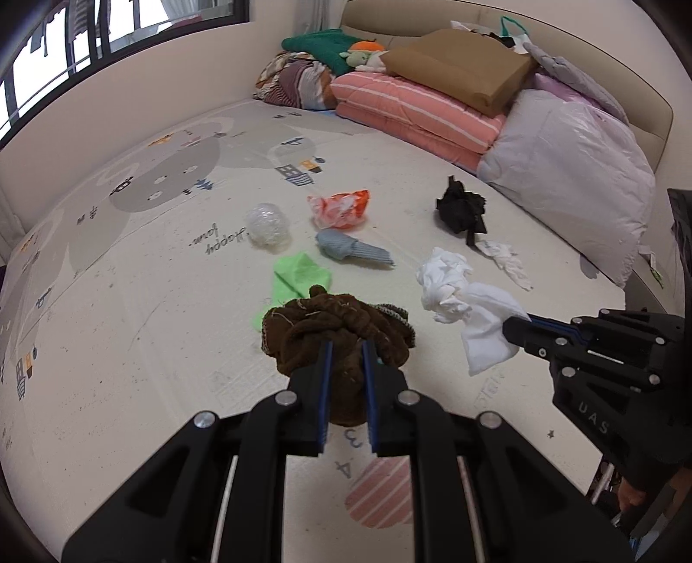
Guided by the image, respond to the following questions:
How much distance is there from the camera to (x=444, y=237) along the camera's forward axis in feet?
1.506

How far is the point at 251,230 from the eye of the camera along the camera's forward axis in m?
0.398

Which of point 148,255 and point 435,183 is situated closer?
point 148,255

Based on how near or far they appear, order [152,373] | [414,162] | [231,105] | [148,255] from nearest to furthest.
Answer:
[152,373]
[148,255]
[414,162]
[231,105]

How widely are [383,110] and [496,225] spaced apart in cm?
49.7

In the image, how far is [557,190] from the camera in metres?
0.437

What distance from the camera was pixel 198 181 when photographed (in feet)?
1.783

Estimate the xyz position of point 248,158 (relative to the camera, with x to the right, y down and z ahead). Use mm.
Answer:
(-251, -317, 602)

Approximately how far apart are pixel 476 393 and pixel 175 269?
0.493 meters

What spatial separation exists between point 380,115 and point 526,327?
32.88 inches

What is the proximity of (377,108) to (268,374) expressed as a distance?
791 millimetres

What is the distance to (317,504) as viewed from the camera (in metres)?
0.207

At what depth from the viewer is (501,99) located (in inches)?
18.85

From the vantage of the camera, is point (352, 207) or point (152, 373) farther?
point (352, 207)

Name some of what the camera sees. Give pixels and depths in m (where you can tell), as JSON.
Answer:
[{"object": "orange-and-white wrapper", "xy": [341, 207], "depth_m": 0.407}, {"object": "crumpled brown cloth", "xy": [338, 328], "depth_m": 0.133}, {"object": "pink striped quilt", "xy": [411, 108], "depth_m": 0.619}, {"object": "cream play mat", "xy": [129, 312], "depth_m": 0.323}, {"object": "brown folded blanket", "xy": [468, 64]}, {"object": "clear plastic ball", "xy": [268, 223]}]

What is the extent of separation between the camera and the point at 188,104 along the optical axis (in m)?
0.919

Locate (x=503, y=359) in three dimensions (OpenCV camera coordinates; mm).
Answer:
(104, 51, 148)

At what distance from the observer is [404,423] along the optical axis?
0.068m
